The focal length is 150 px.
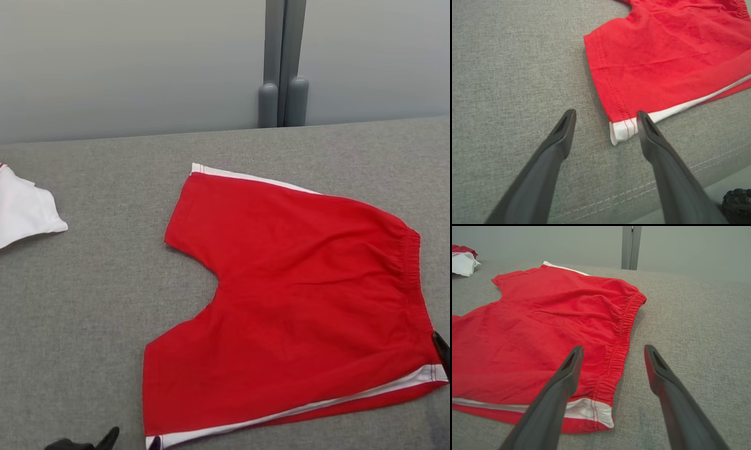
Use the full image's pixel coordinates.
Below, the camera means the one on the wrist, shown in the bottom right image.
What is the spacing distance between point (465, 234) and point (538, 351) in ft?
2.957

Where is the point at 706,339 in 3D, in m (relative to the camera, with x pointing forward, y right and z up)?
(0.197, 0.141, -0.002)

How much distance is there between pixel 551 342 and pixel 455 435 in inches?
4.90

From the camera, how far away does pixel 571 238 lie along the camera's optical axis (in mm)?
612

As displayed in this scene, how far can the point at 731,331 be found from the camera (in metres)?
0.208

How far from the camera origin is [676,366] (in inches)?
6.74

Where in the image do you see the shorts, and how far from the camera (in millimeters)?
(533, 334), 187 millimeters

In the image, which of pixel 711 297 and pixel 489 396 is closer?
pixel 489 396

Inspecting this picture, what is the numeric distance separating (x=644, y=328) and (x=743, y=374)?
12.4 cm

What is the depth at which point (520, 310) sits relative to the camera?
0.225 metres

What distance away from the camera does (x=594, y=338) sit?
0.184 m

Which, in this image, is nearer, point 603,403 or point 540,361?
point 603,403

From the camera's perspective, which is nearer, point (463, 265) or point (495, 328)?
point (495, 328)

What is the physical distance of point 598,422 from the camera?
0.406ft

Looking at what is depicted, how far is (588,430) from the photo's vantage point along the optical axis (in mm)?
129

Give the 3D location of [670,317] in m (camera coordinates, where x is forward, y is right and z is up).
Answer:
(0.227, 0.105, 0.031)

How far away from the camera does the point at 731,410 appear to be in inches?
5.54

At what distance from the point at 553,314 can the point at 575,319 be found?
0.031m

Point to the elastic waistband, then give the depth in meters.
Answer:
(623, 328), 0.187 meters
